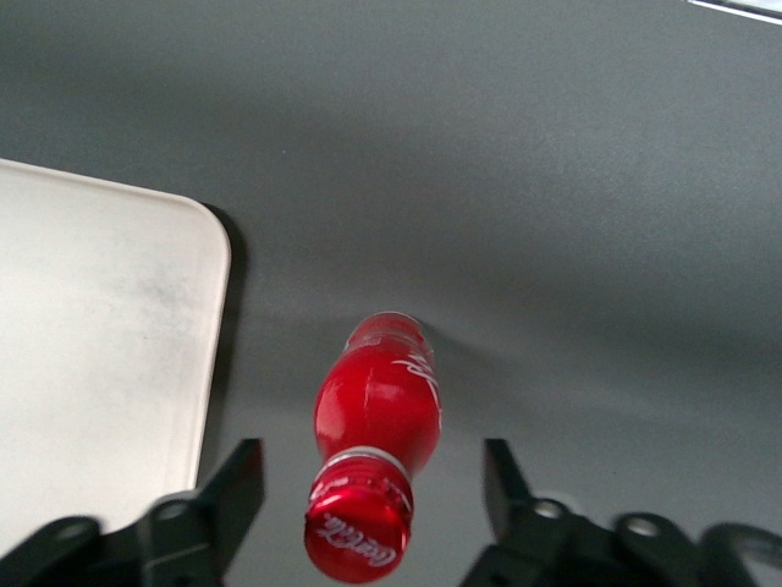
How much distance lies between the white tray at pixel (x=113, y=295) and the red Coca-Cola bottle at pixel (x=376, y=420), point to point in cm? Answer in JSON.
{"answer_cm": 22.2}
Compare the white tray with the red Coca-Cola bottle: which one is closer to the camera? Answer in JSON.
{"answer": "red Coca-Cola bottle"}
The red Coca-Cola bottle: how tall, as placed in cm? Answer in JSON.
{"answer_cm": 18.5}
